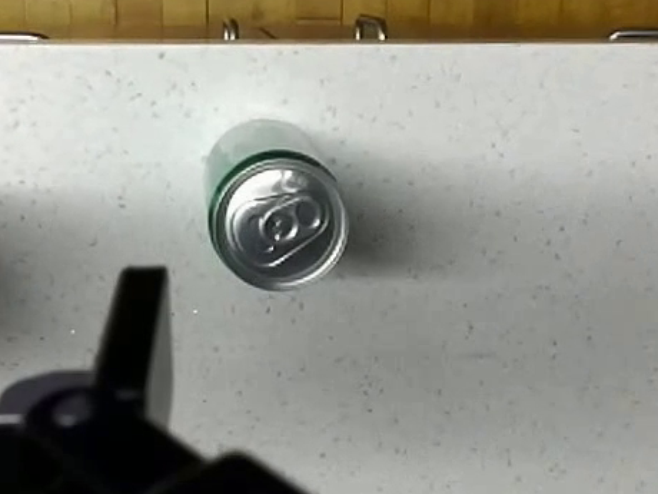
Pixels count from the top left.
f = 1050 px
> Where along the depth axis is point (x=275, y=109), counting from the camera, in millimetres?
approximately 503 mm
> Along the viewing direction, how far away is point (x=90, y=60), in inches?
approximately 19.0 in
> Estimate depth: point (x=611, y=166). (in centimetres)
approximately 53.2 cm
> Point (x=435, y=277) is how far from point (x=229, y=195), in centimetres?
approximately 16.3 cm
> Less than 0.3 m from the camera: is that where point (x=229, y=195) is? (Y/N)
N
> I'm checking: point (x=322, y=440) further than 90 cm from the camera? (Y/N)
N
